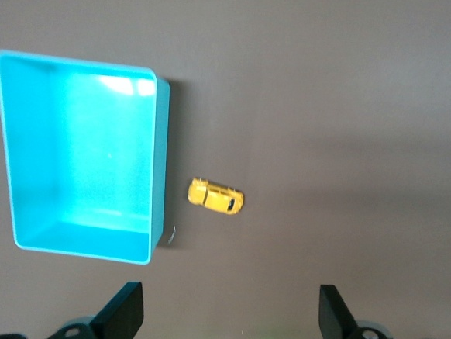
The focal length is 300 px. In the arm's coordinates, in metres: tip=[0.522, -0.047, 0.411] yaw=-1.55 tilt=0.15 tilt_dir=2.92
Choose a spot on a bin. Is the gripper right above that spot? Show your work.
Bin: pixel (159, 153)
Where the gripper would land: (252, 168)
Offset right in the image ≈ -0.155 m
Offset up in the image ≈ 0.039 m
Image right, in the arm's axes = (cos(yaw), sin(yaw)) = (cos(-1.55), sin(-1.55)) = (0.021, -1.000)
Image up, in the arm's axes = (-sin(yaw), cos(yaw)) = (1.000, 0.021)
Move = offset right × image right + offset up × image up = -0.155 × (0.021, -1.000) + 0.039 × (1.000, 0.021) = (0.036, 0.156) m
Target = tip + move = (0.522, -0.047) + (0.036, 0.156) = (0.558, 0.109) m
Length of the move = √(0.036² + 0.156²) = 0.160 m
Lined up (within 0.02 m)? 0.160 ≥ 0.02, so no
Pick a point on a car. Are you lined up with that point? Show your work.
Car: pixel (216, 196)
Where the gripper would land: (252, 168)
Offset right in the image ≈ -0.066 m
Offset up in the image ≈ -0.045 m
Image right, in the arm's axes = (cos(yaw), sin(yaw)) = (cos(-1.55), sin(-1.55)) = (0.021, -1.000)
Image up, in the arm's axes = (-sin(yaw), cos(yaw)) = (1.000, 0.021)
Move = offset right × image right + offset up × image up = -0.066 × (0.021, -1.000) + (-0.045) × (1.000, 0.021) = (-0.046, 0.065) m
Target = tip + move = (0.522, -0.047) + (-0.046, 0.065) = (0.476, 0.018) m
Length of the move = √((-0.046)² + 0.065²) = 0.080 m
Lined up (within 0.02 m)? 0.080 ≥ 0.02, so no
